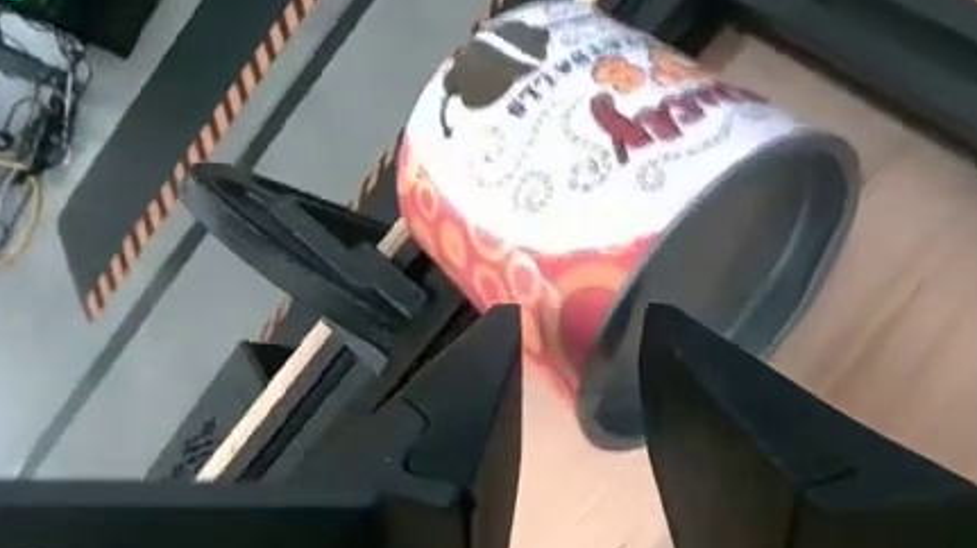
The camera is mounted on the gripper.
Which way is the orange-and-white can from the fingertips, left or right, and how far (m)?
Right: 0.002m

